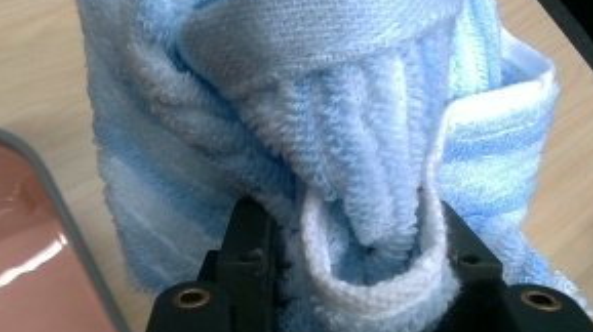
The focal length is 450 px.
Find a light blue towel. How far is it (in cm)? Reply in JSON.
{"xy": [317, 80], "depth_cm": 7.5}
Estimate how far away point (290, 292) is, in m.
0.089
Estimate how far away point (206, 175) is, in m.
0.098
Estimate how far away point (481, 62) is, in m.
0.105
